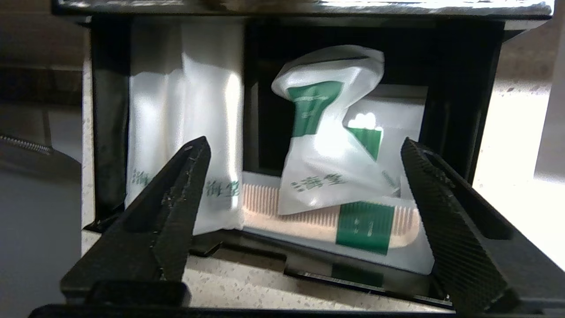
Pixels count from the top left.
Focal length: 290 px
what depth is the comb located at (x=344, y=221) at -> 15.3 centimetres
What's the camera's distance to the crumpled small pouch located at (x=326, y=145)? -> 14.9 centimetres
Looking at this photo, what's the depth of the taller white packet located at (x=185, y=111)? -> 16.7 centimetres
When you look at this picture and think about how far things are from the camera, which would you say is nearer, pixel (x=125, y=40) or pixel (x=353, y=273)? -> pixel (x=353, y=273)
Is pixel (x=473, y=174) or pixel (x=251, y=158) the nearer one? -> pixel (x=473, y=174)
